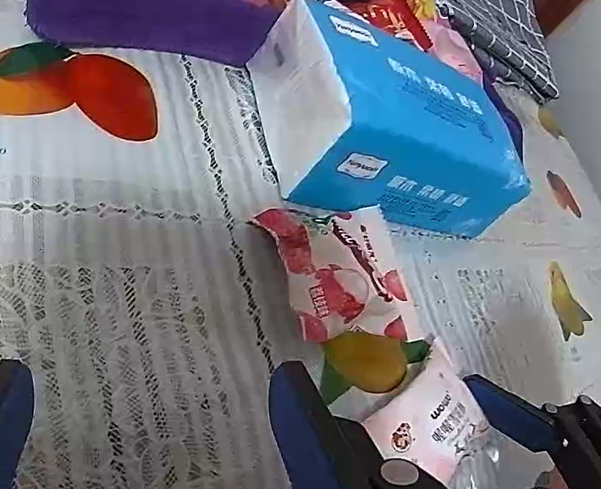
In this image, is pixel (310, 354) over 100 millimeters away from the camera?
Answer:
Yes.
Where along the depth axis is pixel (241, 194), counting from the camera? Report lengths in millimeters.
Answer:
222 millimeters.
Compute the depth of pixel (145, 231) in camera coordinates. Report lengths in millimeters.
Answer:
183 millimeters.
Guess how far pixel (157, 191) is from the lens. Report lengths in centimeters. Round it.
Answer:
20 centimeters.
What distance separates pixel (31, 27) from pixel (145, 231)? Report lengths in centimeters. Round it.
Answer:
11 centimeters.
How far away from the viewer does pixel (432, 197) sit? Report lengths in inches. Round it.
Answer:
10 inches.
